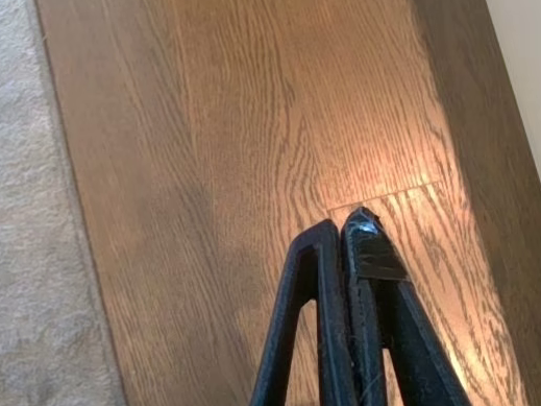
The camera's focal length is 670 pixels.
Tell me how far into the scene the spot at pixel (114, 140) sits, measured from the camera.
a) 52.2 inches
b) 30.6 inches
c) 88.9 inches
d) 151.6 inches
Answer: b
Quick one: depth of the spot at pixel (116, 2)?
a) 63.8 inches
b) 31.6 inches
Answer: b
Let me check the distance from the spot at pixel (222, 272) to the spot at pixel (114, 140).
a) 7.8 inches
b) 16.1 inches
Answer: a
